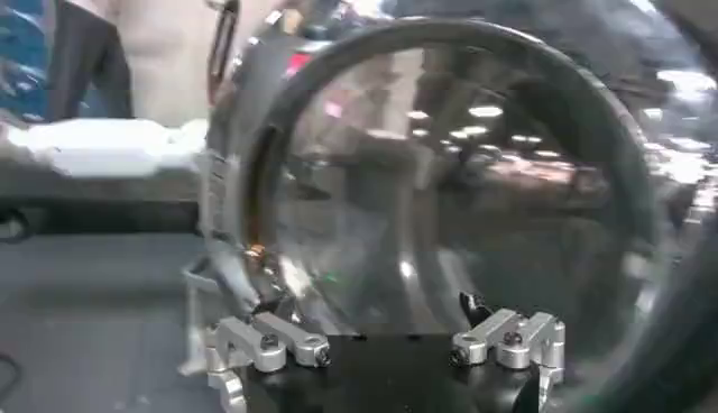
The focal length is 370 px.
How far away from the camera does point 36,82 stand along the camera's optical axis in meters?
2.278

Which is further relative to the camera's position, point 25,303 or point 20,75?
point 20,75

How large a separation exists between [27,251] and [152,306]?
0.517 metres

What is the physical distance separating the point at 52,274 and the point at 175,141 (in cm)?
79.4

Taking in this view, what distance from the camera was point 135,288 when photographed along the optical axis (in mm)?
1075

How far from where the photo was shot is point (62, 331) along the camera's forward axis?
880 mm

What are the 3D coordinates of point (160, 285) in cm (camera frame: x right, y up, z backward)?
(-61.7, -22.7, -111.6)

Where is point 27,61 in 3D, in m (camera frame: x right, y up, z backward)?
(-2.058, 0.925, -2.229)

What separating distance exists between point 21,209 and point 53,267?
28.1 cm

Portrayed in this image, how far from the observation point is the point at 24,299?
0.960 meters

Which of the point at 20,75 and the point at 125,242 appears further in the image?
the point at 20,75

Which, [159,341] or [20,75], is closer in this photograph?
[159,341]

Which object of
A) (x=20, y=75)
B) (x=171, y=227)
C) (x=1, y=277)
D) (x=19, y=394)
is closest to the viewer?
(x=19, y=394)

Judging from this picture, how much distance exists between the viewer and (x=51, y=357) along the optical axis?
2.644 ft

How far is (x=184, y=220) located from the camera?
1426mm

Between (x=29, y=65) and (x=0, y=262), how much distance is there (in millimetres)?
1841

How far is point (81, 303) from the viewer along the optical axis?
97.8 centimetres

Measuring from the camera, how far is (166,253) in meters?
1.302

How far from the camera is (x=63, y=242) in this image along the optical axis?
123.3 cm

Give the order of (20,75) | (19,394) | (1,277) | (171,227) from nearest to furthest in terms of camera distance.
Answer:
(19,394)
(1,277)
(171,227)
(20,75)

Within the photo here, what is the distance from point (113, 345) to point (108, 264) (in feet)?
1.345

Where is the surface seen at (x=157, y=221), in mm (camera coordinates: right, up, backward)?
(-787, -38, -1402)

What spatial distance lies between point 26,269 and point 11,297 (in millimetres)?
141
